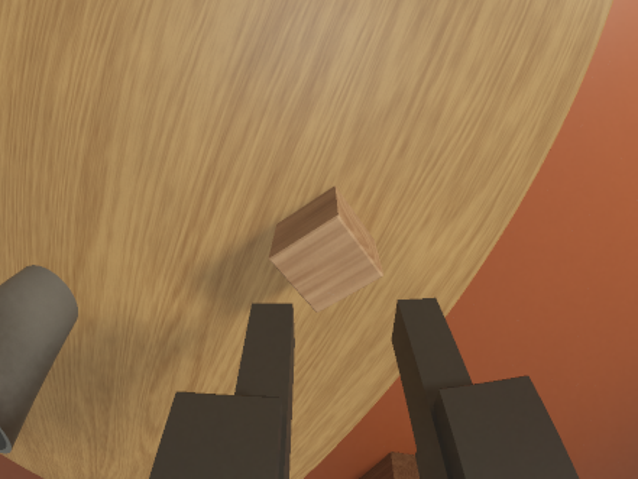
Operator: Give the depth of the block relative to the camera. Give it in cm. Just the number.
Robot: 13.8
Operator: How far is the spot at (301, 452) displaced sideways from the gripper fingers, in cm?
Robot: left 1.2
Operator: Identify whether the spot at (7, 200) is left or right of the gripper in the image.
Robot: left
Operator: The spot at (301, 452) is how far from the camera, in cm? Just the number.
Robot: 24.8
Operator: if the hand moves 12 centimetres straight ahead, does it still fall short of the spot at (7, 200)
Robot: no
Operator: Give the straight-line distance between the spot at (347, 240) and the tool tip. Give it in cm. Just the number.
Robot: 3.3
